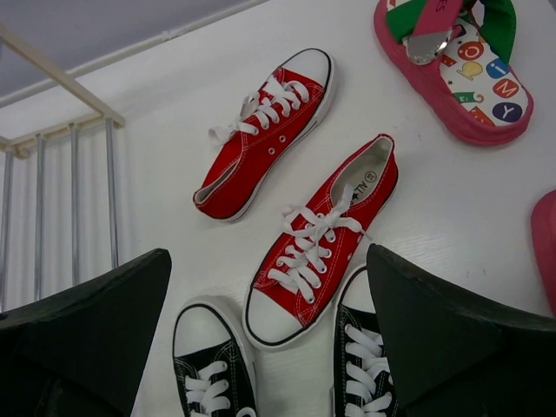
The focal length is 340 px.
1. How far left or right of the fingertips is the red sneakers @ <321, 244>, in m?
0.047 meters to the right
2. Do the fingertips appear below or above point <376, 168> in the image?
below
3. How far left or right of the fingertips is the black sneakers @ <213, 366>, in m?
0.059 meters to the left
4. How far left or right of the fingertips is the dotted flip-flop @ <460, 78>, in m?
0.202 meters to the right
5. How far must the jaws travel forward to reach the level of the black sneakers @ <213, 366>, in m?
0.017 meters
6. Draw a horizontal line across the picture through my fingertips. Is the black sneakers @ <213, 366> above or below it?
below
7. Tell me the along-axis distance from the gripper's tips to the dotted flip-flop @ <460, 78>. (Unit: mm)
263 millimeters
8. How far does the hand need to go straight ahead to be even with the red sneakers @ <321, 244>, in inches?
4.4 inches
